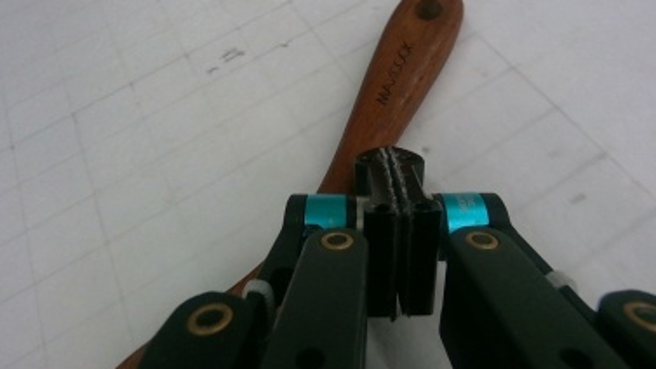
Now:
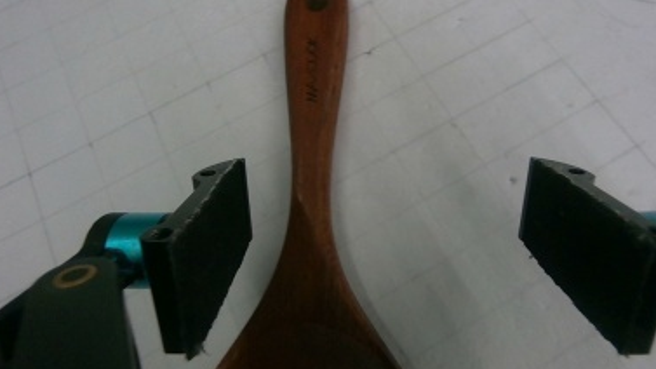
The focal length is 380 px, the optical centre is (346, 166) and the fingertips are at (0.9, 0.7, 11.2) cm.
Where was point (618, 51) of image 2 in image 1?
[532, 21]
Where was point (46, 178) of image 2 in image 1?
out of view
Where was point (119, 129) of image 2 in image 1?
[41, 131]
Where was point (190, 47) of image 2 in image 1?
[119, 54]
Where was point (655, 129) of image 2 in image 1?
[574, 90]
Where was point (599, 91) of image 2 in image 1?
[514, 59]
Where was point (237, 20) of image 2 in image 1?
[166, 27]
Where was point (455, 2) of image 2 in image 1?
out of view
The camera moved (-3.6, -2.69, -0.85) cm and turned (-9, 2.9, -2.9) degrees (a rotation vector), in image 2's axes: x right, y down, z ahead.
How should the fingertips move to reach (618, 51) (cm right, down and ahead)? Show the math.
In image 1: (532, 21)
Lens distortion: small
Without the rotation = (532, 21) rotated by (9, -2.9, 2.9) degrees = (530, -38)
Parallax in y = -38 − 51 = -89 px
Pixels from centre = -38 − 166 = -204 px
Depth = (focal length × move down − pixels from centre × move ahead) / parallax = (380 × (-2.69) − (-204) × (-0.85)) / (-89) = (-1022.2 − 173.4) / (-89) = -1195.6 / (-89) = 13.4 cm
Right of the camera = (x − centre x) × depth / focal length = (618 − 346) × 13.4 / 380 = 9.6 cm
Down from the camera = (y − centre y) × depth / focal length = (51 − 166) × 13.4 / 380 = -4.1 cm
Offset = (right, down, depth) − fingertips = (9.6, -4.1, 13.4) − (0.9, 0.7, 11.2) = (8.7, -4.8, 2.2) cm
Between the fingers? no
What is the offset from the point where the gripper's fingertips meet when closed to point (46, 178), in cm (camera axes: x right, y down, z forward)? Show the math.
In image 1: out of view, so can't triangulate
Depth by eye ≈ 13.6 cm
Right of the camera ≈ -10.9 cm
Down from the camera ≈ 0.4 cm
Offset = (right, down, depth) − fingertips = (-10.9, 0.4, 13.6) − (0.9, 0.7, 11.2) = (-11.8, -0.3, 2.4) cm
Between the fingers? no
